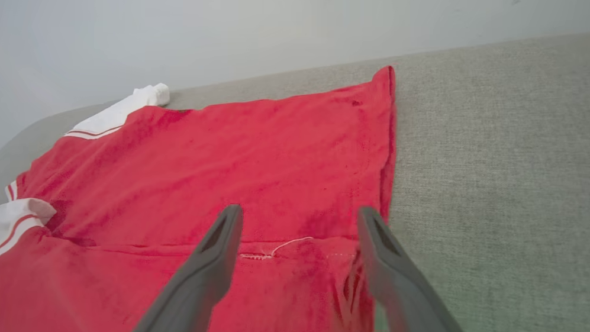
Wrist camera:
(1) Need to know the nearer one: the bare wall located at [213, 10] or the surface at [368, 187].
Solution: The surface at [368, 187]
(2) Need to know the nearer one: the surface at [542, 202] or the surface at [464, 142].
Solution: The surface at [542, 202]
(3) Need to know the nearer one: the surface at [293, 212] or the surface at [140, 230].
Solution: The surface at [293, 212]
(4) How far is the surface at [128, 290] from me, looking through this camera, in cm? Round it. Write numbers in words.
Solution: Eighteen centimetres
